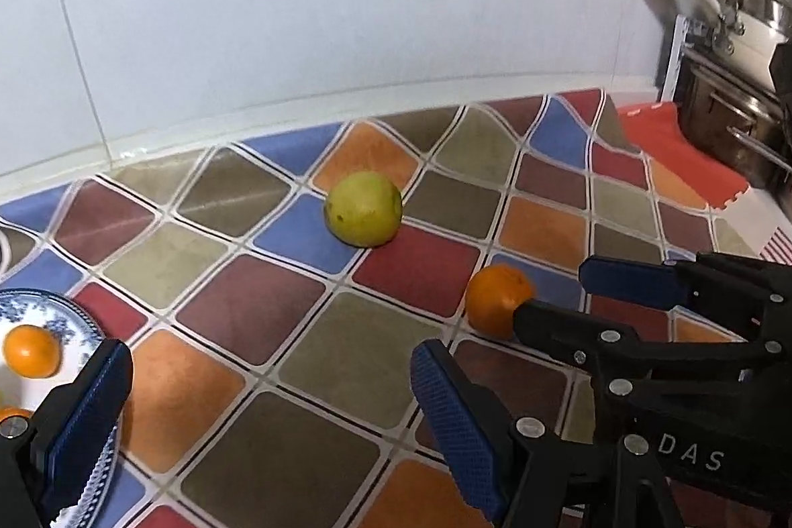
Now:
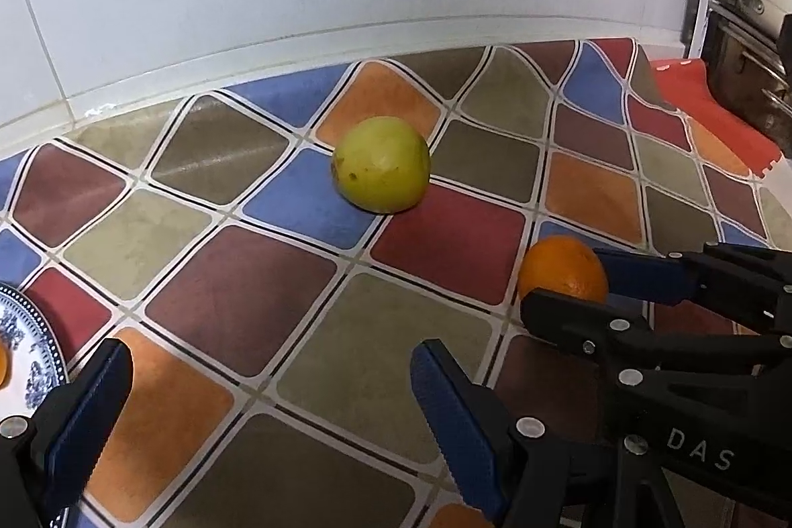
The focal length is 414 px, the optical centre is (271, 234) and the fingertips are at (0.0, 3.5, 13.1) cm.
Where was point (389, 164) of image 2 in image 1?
[368, 209]
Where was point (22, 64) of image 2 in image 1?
[68, 108]
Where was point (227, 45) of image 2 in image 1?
[243, 104]
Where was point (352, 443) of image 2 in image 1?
[334, 413]
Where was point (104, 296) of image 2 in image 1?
[140, 305]
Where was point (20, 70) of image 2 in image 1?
[65, 113]
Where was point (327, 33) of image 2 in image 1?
[326, 96]
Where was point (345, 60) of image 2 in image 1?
[339, 119]
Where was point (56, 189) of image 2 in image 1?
[94, 218]
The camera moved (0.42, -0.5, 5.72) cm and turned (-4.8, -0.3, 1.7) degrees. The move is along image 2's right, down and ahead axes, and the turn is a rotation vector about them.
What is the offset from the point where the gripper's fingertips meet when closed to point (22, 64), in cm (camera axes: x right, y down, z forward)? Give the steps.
In image 1: (68, 108)
Lens distortion: too large to triangulate
Estimated depth: about 21.7 cm
Right of the camera: about -16.2 cm
Down from the camera: about -11.1 cm
From the fingertips = (right, down, depth) - fingertips = (-16.2, -11.1, 21.7) - (0.0, 3.5, 13.1) = (-16.2, -14.6, 8.6) cm
Would closing now pinch that exact spot? no
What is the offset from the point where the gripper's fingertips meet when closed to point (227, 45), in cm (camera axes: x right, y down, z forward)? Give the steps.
In image 1: (243, 104)
Lens distortion: too large to triangulate
Estimated depth: about 24.7 cm
Right of the camera: about -2.8 cm
Down from the camera: about -12.3 cm
From the fingertips = (right, down, depth) - fingertips = (-2.8, -12.3, 24.7) - (0.0, 3.5, 13.1) = (-2.8, -15.8, 11.6) cm
Would closing now pinch that exact spot? no
